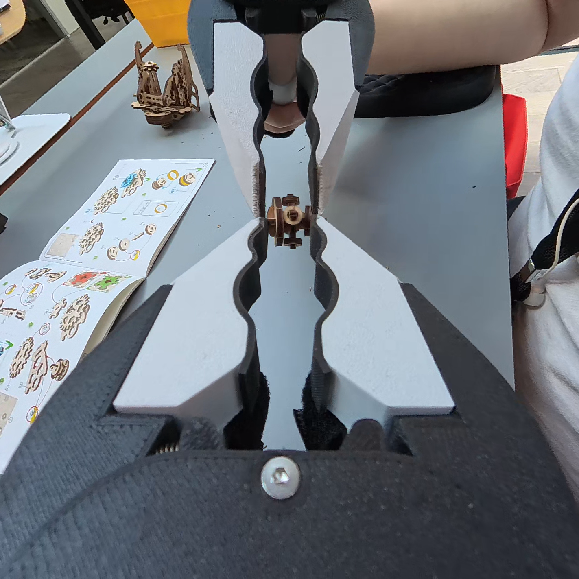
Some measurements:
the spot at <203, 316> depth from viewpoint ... 8.6 cm
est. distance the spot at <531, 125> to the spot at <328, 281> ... 156.1 cm
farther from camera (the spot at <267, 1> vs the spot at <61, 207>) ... the spot at <61, 207>
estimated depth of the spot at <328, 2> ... 15.1 cm
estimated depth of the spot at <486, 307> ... 20.4 cm
